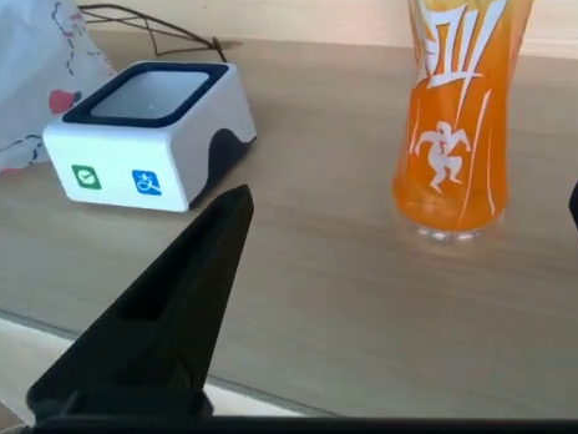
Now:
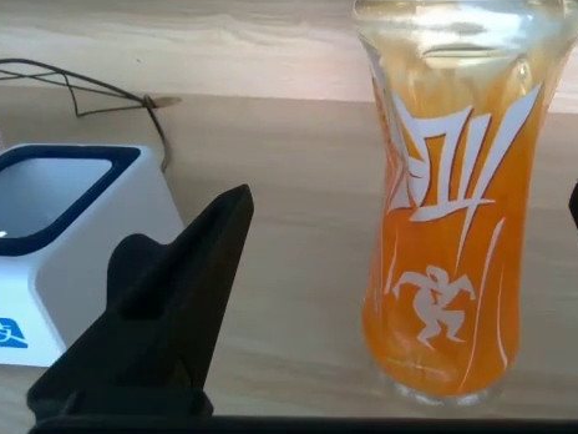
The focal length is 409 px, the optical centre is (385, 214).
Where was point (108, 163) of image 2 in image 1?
[206, 75]
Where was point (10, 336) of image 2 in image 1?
[151, 185]
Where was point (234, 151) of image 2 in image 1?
[291, 84]
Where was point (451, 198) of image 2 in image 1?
[453, 70]
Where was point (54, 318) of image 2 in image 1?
[179, 174]
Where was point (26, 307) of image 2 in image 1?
[163, 164]
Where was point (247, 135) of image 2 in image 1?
[301, 72]
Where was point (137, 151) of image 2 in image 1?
[226, 67]
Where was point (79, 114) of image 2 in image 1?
[158, 53]
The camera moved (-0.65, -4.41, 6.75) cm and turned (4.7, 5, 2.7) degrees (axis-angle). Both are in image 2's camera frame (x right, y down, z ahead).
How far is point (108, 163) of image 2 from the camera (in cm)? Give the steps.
Same point in image 1: (206, 75)
Lens distortion: small
Corrected for the turn = (206, 75) rotated by (-4.7, -5, -2.7) degrees = (161, 116)
Parallax in x = 161 - 108 = 53 px
Pixels from centre = 161 - 385 = -224 px
Depth = (focal length * move right - pixels from centre * move ahead) / parallax = (409 * (-0.65) - (-224) * 6.75) / 53 = (-265.85 - (-1512)) / 53 = 1246.15 / 53 = 23.5 cm
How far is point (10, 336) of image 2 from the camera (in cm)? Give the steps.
Same point in image 1: (151, 185)
Lens distortion: small
Corrected for the turn = (151, 185) rotated by (-4.7, -5, -2.7) degrees = (101, 230)
Parallax in y = 230 - 336 = -106 px
Pixels from centre = 230 - 214 = 16 px
Depth = (focal length * move down - pixels from centre * move ahead) / parallax = (409 * (-4.41) - 16 * 6.75) / (-106) = (-1803.69 - 108) / (-106) = -1911.69 / (-106) = 18.0 cm
